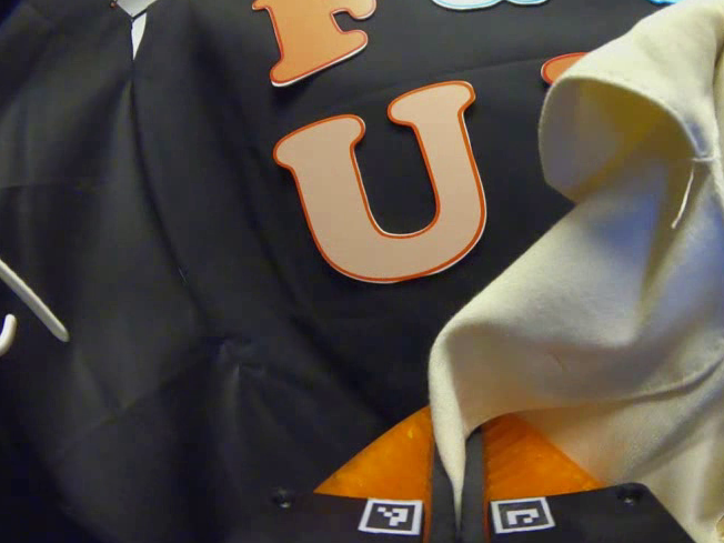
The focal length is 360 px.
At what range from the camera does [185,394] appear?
0.511 metres

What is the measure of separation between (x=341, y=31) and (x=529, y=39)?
315 millimetres

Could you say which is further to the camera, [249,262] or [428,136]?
[249,262]

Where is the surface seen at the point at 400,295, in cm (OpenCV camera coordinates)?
(5.8, 4.3, 54.2)

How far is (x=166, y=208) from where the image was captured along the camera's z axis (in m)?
0.598

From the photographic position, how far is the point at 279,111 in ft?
1.753

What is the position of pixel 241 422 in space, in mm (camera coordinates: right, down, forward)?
(-240, 314, 582)

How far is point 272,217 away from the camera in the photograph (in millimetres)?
597

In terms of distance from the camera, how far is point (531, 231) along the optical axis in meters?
0.453

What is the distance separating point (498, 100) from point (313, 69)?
0.308m

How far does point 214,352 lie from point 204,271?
0.165 metres

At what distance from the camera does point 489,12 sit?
404mm

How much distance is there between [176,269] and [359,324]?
358 mm

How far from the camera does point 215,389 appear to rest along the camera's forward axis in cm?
57.4

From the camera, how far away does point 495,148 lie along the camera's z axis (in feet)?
1.457

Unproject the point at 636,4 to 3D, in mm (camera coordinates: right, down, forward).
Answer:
(410, -504, 282)

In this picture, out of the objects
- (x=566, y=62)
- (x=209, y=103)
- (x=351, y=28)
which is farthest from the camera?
(x=209, y=103)

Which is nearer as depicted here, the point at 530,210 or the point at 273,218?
the point at 530,210

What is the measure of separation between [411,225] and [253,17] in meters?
0.588

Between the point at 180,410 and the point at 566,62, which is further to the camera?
the point at 180,410

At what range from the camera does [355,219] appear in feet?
1.729

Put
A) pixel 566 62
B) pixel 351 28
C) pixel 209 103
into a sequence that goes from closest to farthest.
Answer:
pixel 566 62 → pixel 351 28 → pixel 209 103

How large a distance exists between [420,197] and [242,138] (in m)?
0.349
